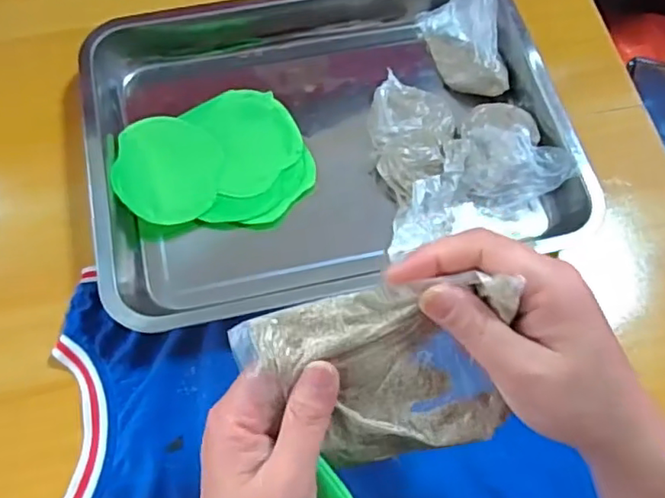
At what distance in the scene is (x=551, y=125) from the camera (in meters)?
0.467

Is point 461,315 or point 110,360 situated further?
point 110,360

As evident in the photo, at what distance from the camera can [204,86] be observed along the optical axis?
50.8cm

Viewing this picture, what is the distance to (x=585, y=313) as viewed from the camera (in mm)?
239

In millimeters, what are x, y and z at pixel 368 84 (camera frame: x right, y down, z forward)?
(31, -143, 513)

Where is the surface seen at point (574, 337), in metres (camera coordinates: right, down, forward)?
(0.097, 0.035, 0.237)

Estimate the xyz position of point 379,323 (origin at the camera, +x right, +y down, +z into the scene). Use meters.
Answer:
(0.020, 0.031, 0.251)

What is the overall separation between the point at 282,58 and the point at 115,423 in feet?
1.087

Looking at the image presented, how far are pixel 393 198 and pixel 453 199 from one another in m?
0.047

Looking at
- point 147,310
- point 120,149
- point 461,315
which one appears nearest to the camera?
point 461,315

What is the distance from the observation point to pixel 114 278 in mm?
393

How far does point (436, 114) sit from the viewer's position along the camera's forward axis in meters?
0.486

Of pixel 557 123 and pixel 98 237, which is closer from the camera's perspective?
pixel 98 237

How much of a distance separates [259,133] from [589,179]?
25.7 centimetres

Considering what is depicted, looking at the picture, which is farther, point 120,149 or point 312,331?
point 120,149

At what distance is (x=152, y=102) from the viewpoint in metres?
0.494

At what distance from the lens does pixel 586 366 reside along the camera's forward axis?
0.235m

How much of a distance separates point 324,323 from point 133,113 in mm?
318

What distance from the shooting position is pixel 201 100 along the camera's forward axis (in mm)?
502

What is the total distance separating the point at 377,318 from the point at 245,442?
7.6 cm

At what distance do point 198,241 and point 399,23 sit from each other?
0.919 ft

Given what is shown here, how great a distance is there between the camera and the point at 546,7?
0.577 metres

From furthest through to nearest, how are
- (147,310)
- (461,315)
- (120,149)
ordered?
(120,149) → (147,310) → (461,315)
